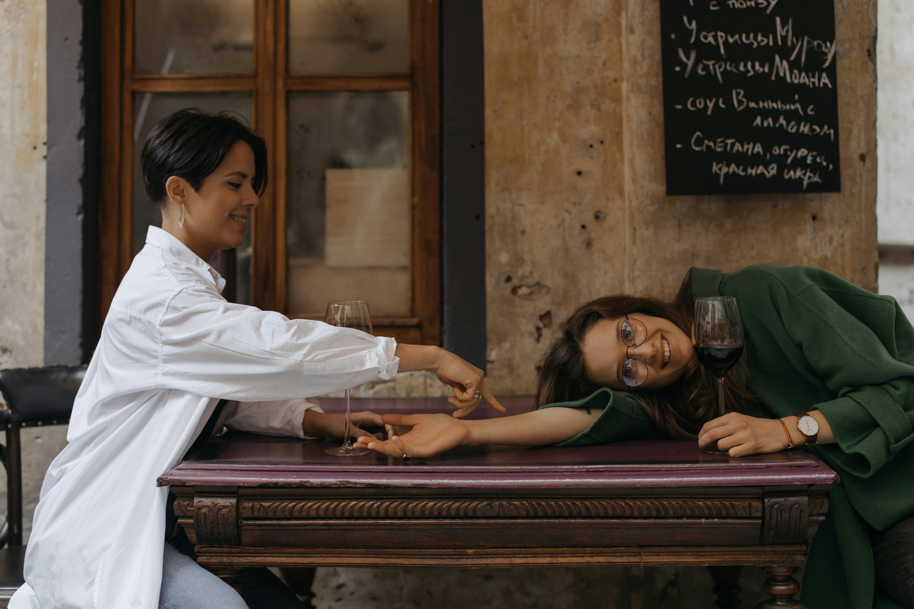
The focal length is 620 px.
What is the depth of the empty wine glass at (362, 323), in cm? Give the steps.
Edges: (348, 301), (348, 456)
Real size ~ 34.0 cm
Size in pixels = 456 - 301 = 155 px
Distance = focal length * real size / size in pixels = 620 * 34.0 / 155 = 136.0 cm
